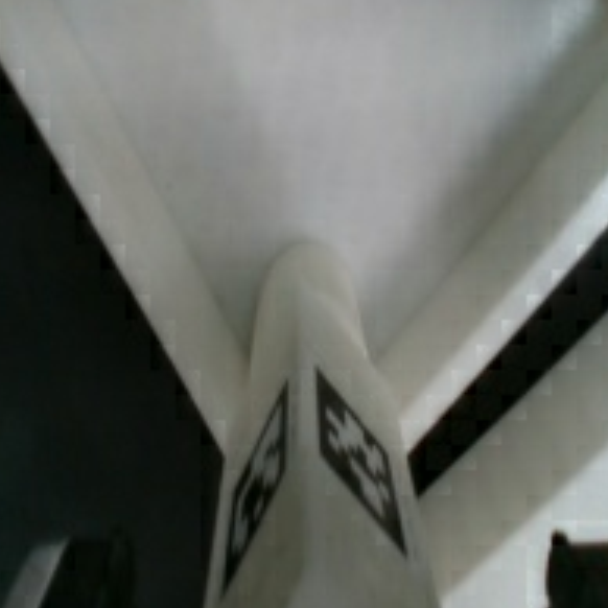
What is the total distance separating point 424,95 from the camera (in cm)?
14.6

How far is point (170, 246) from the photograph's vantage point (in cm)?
14.7

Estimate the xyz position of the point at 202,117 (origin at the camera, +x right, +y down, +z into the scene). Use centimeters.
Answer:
(-3.0, -3.1, 14.6)

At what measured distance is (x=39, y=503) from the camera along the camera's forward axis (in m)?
0.174

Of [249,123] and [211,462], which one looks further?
[211,462]

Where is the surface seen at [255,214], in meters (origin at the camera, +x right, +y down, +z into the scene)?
(-0.015, -0.016, 0.153)

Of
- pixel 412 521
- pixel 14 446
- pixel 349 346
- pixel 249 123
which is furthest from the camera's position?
pixel 14 446

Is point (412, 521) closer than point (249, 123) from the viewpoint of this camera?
Yes

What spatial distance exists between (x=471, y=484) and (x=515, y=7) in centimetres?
8.4

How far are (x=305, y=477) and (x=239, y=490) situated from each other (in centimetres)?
3.0

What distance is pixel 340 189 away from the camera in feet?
0.497

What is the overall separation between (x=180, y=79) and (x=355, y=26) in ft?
0.168

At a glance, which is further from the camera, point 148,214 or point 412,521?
point 148,214

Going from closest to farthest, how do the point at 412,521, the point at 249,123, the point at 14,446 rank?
the point at 412,521 → the point at 249,123 → the point at 14,446

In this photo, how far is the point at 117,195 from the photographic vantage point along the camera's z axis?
0.129m

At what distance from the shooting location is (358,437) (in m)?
0.101

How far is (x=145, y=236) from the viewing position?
0.135 meters

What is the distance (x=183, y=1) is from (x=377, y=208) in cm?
6.6

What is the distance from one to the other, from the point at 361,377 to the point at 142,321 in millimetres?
78

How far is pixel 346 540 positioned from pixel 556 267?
0.081 metres

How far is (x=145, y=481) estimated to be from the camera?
173mm

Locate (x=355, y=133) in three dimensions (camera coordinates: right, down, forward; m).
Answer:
(0.015, -0.029, 0.148)

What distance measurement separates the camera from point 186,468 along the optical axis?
0.172 meters
